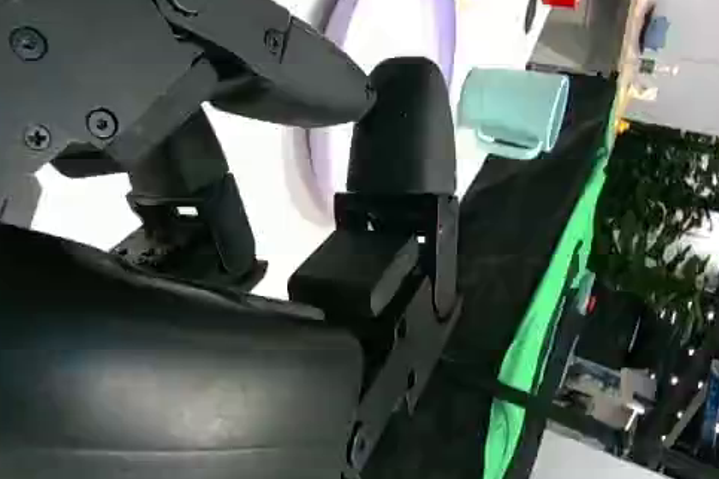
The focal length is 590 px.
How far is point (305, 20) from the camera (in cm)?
31.0
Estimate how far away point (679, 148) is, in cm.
388.4
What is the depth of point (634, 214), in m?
3.919
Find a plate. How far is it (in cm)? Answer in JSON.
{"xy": [401, 6], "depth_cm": 39.9}
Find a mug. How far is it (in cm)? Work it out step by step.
Location: (512, 110)
Endpoints: (506, 158), (515, 71)
Span in the image = √((515 − 506)² + (158 − 71)²) = 87 px
Real span ≈ 8.9 cm
Distance from the camera = focal length × real span ÷ span in the image = 590 × 8.9 ÷ 87 = 60.4 cm
